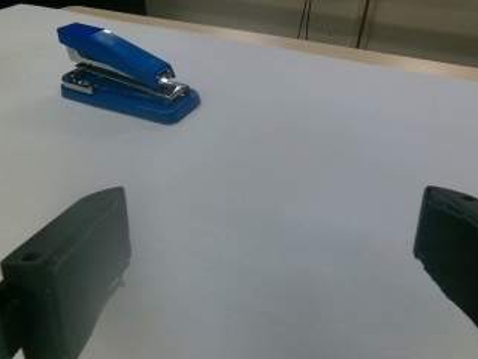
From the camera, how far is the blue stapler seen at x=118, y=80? 0.282 m
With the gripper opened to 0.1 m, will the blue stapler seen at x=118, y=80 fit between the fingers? yes
